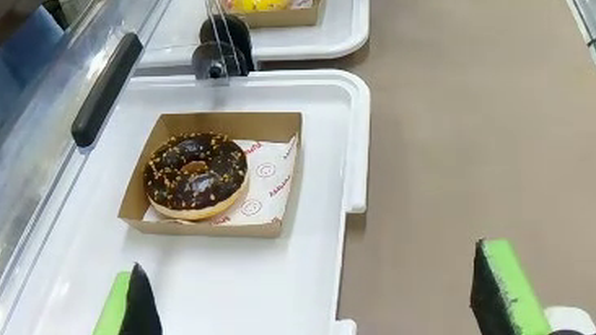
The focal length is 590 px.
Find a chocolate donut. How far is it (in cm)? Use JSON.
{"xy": [197, 173], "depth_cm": 51.4}
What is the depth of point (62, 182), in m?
0.557
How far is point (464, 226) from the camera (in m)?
0.454
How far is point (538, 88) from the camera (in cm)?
56.4
